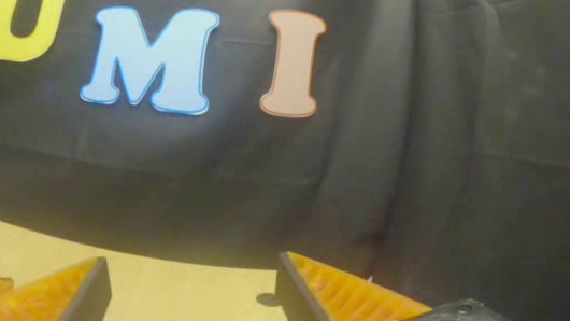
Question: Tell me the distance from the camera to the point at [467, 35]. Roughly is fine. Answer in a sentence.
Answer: From the lens, the point at [467, 35] is about 719 mm away.

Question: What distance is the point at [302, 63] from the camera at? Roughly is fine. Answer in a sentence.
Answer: Relative to the camera, the point at [302, 63] sits at a depth of 849 mm.

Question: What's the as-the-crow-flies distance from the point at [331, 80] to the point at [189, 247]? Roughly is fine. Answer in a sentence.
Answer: Going straight from the point at [331, 80] to the point at [189, 247] covers 609 mm.

